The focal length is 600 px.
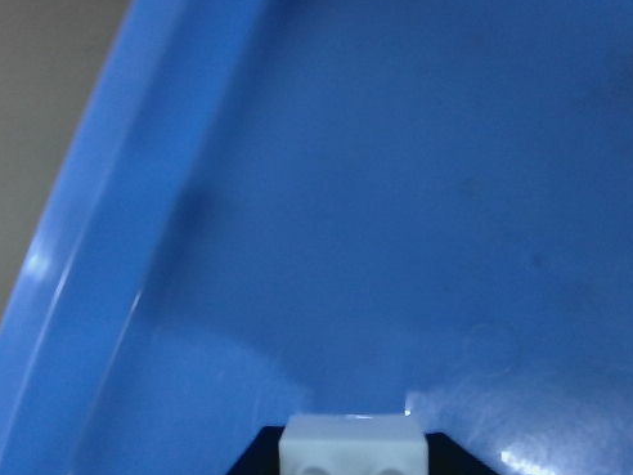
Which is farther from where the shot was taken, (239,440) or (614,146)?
(239,440)

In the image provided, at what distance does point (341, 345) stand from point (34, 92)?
0.415 ft

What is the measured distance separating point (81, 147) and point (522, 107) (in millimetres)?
125

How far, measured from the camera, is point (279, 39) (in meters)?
0.177

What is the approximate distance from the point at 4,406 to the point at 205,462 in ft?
0.208

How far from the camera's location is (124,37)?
0.538 feet

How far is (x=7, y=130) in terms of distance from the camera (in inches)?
7.53

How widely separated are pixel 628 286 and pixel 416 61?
0.090m

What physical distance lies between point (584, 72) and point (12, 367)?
0.594 feet

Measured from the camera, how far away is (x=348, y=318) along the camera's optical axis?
0.183 metres

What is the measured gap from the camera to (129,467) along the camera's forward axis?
19.6 cm

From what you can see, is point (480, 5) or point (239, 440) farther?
point (239, 440)

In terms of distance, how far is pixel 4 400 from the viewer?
167 mm

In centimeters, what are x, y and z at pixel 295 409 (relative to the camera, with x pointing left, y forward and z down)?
(0.7, 18.9, 5.4)

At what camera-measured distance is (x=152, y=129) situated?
18.2 cm

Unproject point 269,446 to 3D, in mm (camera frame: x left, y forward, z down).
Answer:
(11, 140, 49)

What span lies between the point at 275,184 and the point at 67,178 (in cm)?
5.9

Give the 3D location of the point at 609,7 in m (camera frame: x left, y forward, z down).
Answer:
(-0.082, 0.167, -0.064)

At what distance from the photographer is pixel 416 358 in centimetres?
18.2

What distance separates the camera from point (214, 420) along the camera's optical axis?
0.192 m
